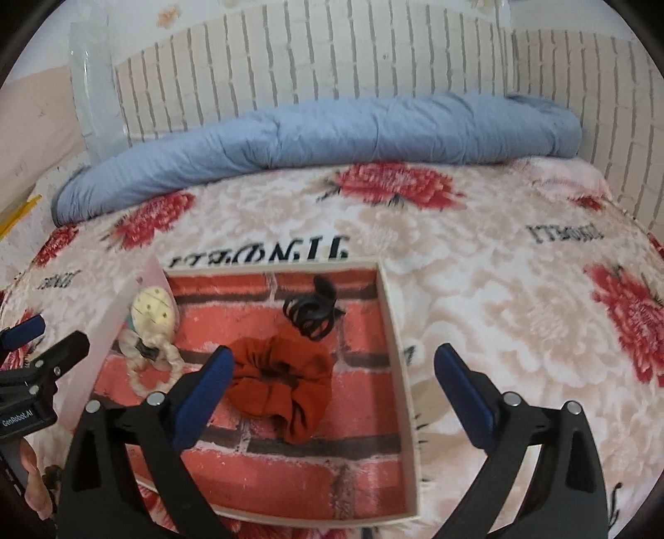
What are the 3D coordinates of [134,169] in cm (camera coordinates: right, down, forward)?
(-60.6, -31.3, 55.7)

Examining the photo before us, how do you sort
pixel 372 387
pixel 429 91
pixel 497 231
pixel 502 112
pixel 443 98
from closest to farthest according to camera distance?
pixel 372 387, pixel 497 231, pixel 502 112, pixel 443 98, pixel 429 91

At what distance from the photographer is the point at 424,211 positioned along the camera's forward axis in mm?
393

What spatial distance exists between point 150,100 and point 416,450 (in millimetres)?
1355

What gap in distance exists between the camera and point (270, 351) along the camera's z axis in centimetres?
18.6

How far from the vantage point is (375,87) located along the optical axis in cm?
81.9

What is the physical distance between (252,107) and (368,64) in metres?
0.493

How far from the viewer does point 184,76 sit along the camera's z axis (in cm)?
68.5

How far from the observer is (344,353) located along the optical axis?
0.221 meters

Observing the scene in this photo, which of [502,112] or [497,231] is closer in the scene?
[497,231]

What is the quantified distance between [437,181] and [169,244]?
55.2cm

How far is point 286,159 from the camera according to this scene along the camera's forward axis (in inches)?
22.92

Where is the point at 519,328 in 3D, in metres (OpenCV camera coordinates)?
(0.197, 0.060, 0.212)

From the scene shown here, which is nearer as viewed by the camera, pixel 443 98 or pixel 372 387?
pixel 372 387

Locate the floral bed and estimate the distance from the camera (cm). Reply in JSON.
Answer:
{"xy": [518, 298], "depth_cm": 24.1}

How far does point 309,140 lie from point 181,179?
0.363 meters

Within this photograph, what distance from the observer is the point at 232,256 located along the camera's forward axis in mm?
344

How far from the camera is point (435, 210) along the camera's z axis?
396mm
